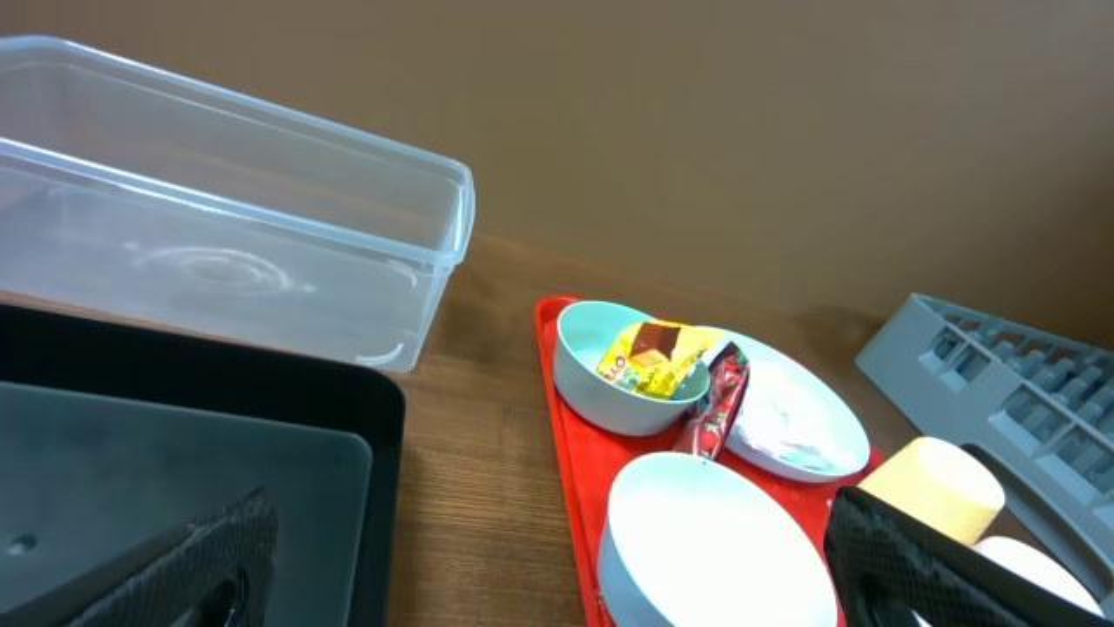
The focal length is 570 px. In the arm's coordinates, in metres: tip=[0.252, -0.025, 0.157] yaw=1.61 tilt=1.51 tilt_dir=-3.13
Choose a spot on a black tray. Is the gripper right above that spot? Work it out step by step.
Black tray: at (72, 354)
Spot straight below the gripper: below the image
Error right in the image ≈ -0.197 m
Error up in the image ≈ 0.162 m
Image right, in the arm's axes = (cos(yaw), sin(yaw)) = (cos(1.61), sin(1.61)) = (-0.039, 0.999)
Image up, in the arm's axes = (-sin(yaw), cos(yaw)) = (-0.999, -0.039)
Move = error right × image right + error up × image up = -0.197 × (-0.039, 0.999) + 0.162 × (-0.999, -0.039) = (-0.154, -0.203) m
Goal = tip + move = (0.252, -0.025) + (-0.154, -0.203) = (0.098, -0.228) m
Length of the move = √((-0.154)² + (-0.203)²) = 0.255 m
Lined up (within 0.02 m)? 0.255 ≥ 0.02, so no
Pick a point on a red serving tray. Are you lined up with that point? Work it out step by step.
Red serving tray: at (597, 451)
Spot straight below the gripper: below the image
Error right in the image ≈ 0.092 m
Error up in the image ≈ 0.217 m
Image right, in the arm's axes = (cos(yaw), sin(yaw)) = (cos(1.61), sin(1.61)) = (-0.039, 0.999)
Image up, in the arm's axes = (-sin(yaw), cos(yaw)) = (-0.999, -0.039)
Move = error right × image right + error up × image up = 0.092 × (-0.039, 0.999) + 0.217 × (-0.999, -0.039) = (-0.220, 0.083) m
Goal = tip + move = (0.252, -0.025) + (-0.220, 0.083) = (0.032, 0.058) m
Length of the move = √((-0.220)² + 0.083²) = 0.235 m
Lined up (within 0.02 m)? 0.235 ≥ 0.02, so no
